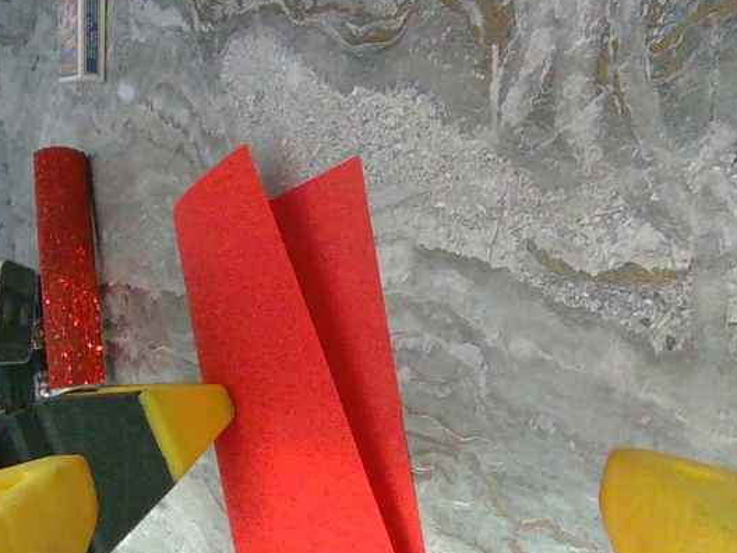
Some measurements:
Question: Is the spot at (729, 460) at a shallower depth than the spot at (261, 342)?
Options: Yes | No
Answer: Yes

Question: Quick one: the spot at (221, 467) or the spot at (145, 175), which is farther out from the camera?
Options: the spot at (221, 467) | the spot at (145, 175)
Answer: the spot at (145, 175)

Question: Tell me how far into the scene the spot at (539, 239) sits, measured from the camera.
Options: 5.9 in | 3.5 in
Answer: 5.9 in

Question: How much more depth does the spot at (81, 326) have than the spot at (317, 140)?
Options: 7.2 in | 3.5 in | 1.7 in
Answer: 7.2 in

